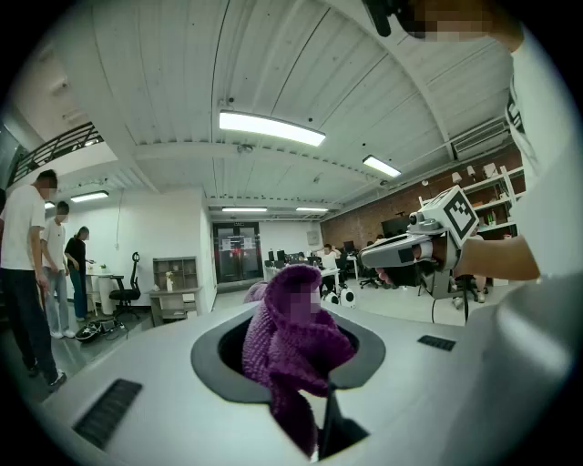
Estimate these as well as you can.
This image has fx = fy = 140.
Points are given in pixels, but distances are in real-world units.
Measured point to point, the point at <338, 137> and the point at <313, 241> are 3.82 metres apart.
The real-world distance between the point at <365, 219> and the point at <236, 210> is approximately 4.19 metres.
The estimated depth of the point at <365, 219> from the camera is 4.44 metres.
The camera is separated from the point at <315, 176> by 3.05 metres.
From where the picture was taken, the point at <414, 207> is about 2.98 metres away.
From the lens, the point at <313, 241> is about 5.19 metres away.
From the viewpoint of this photo, the point at <338, 137> is 1.85 metres away.
When the point at <236, 210> and the point at <258, 178> are compared by camera distance, the farther is the point at <236, 210>.
